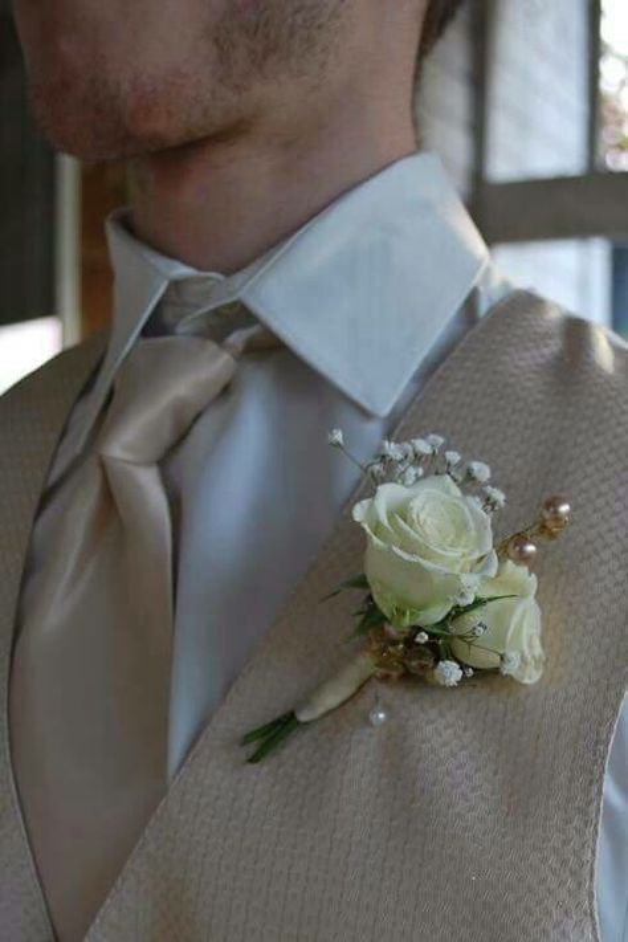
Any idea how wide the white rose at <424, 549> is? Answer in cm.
4.9
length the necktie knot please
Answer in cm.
5.8
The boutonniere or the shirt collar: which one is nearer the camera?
boutonniere
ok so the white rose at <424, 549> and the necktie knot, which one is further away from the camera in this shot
necktie knot
